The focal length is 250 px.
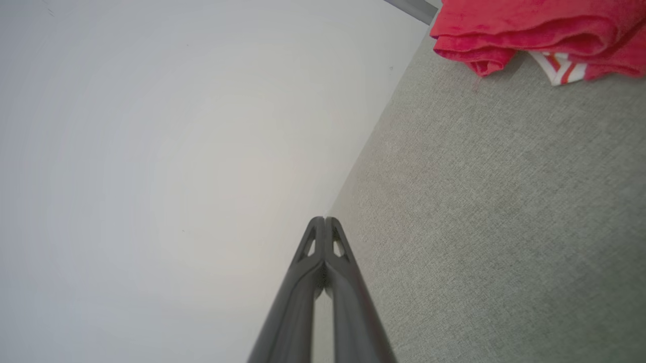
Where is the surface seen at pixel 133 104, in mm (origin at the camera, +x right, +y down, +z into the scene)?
(-348, -139, 452)

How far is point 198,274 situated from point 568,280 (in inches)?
25.26

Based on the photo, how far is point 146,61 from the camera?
43.4 cm

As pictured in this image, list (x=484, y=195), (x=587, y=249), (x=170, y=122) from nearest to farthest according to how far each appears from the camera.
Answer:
(x=587, y=249), (x=484, y=195), (x=170, y=122)

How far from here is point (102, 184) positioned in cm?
48.6

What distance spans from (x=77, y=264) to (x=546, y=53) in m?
0.799

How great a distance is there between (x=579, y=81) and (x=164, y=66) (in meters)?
0.548

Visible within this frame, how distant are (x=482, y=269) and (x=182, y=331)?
0.717 metres

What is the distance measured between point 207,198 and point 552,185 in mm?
552

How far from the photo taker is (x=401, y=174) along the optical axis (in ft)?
0.900

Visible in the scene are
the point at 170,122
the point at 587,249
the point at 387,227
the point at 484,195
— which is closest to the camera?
the point at 587,249

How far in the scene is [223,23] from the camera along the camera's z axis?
43.8 centimetres

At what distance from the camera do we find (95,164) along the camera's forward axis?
18.59 inches

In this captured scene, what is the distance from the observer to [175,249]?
55.4 centimetres

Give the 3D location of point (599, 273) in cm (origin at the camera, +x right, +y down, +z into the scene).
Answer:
(12.5, 4.2, 10.6)

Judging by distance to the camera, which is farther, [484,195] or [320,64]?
[320,64]

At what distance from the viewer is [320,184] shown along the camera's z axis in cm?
57.8

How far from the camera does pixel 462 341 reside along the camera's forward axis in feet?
0.519

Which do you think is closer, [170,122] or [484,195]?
[484,195]

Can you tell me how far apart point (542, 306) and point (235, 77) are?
0.516 meters

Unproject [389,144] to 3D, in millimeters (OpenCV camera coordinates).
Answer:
(88, -46, 325)

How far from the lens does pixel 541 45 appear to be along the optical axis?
13.4cm

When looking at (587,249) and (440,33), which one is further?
(440,33)
